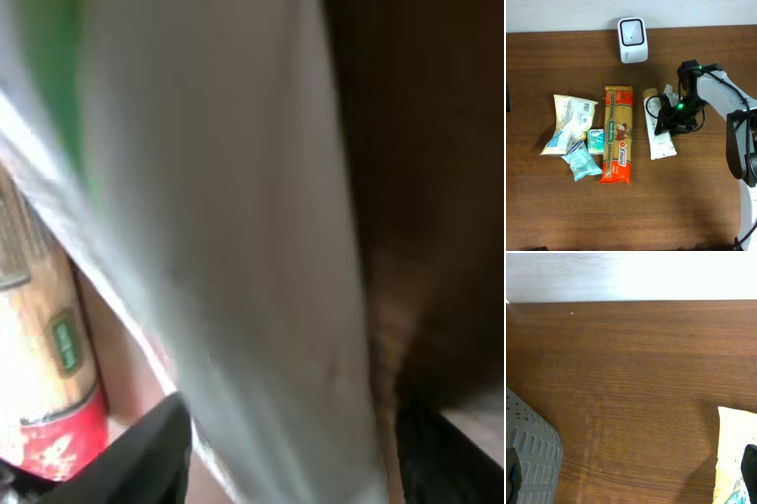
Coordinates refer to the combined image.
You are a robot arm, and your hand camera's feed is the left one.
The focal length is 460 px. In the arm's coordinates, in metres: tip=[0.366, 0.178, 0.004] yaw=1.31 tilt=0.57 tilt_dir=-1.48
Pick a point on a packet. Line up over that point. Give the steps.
Packet: pixel (230, 252)
Going straight down, the gripper lands at: (295, 416)
Offset right in the image ≈ -0.012 m
Offset up in the image ≈ 0.038 m
Image right, in the arm's axes = (cos(yaw), sin(yaw)) = (cos(1.31), sin(1.31)) = (0.258, 0.966)
Image up, in the arm's axes = (-sin(yaw), cos(yaw)) = (-0.966, 0.258)
Move = offset right × image right + offset up × image up = -0.012 × (0.258, 0.966) + 0.038 × (-0.966, 0.258) = (-0.040, -0.002) m
New position = tip + move = (0.366, 0.178) + (-0.040, -0.002) = (0.326, 0.176) m
Length of the move = √((-0.040)² + (-0.002)²) = 0.040 m
Lined up already (within 0.02 m)? 0.040 ≥ 0.02, so no
